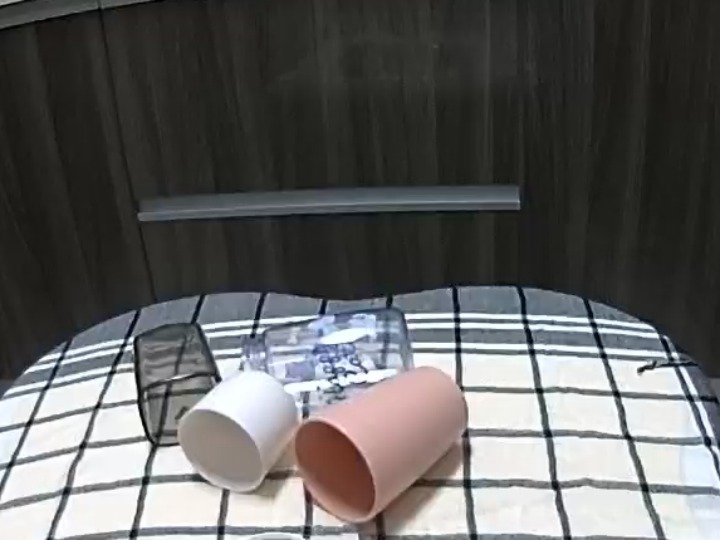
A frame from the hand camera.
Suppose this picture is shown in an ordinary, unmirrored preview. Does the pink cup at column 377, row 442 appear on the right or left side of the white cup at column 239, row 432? Right
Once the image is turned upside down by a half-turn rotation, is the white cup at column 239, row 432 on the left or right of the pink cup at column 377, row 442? Right
